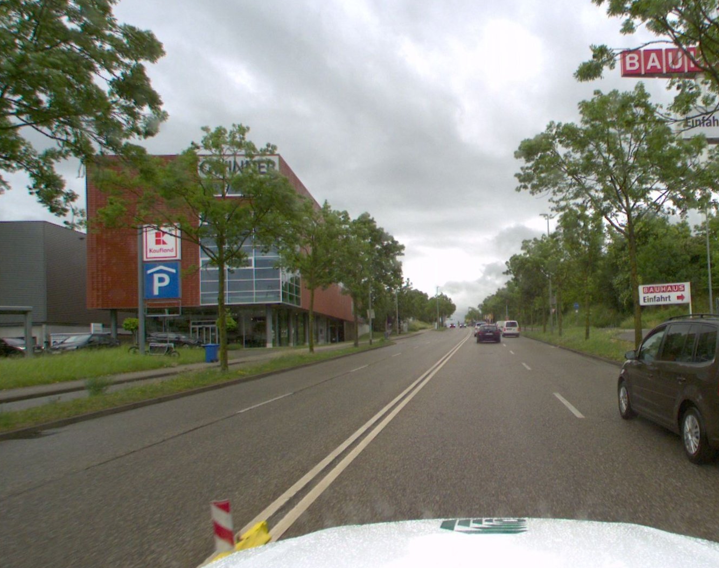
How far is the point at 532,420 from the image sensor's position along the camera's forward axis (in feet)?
25.0

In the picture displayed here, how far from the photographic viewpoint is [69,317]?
69.3 meters

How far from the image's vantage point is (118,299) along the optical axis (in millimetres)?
52269

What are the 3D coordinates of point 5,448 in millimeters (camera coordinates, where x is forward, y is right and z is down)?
(9243, -5201, 2532)

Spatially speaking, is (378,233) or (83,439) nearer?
(83,439)

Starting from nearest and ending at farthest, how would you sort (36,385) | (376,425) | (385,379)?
1. (376,425)
2. (385,379)
3. (36,385)

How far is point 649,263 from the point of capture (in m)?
42.0

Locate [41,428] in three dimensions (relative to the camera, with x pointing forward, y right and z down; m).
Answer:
(11.05, -5.64, 2.69)

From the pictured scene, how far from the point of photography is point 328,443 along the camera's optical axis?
6945 millimetres

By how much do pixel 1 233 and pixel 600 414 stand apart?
71.9 m

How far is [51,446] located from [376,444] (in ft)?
17.5

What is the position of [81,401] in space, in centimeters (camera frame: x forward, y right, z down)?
(1413, -638, 283)

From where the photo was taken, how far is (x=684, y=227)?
47.5 m

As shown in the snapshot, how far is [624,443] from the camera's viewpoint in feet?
19.5

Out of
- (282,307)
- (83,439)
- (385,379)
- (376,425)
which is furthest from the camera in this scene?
(282,307)

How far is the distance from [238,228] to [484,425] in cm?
1384

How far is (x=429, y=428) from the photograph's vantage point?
7512mm

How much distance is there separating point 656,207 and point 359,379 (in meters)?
11.5

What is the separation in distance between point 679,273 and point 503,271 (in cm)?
1575

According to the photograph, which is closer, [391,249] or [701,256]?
[391,249]

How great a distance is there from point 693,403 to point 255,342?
168 feet

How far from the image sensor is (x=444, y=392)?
11650 mm
